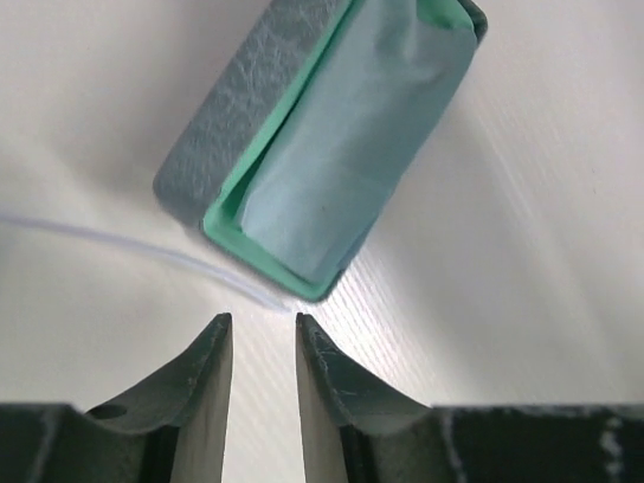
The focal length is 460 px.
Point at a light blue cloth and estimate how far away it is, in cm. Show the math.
Position in the image: (390, 75)
Edge pixels: (280, 260), (420, 20)
Size in the image = sqrt((420 - 280)**2 + (260 - 20)**2) = 278 px
Actual size ~ 13.2 cm
Depth = focal length * actual size / size in the image = 460 * 13.2 / 278 = 21.8 cm
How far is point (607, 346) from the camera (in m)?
0.261
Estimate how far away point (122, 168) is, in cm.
19.7
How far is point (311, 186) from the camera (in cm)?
21.5
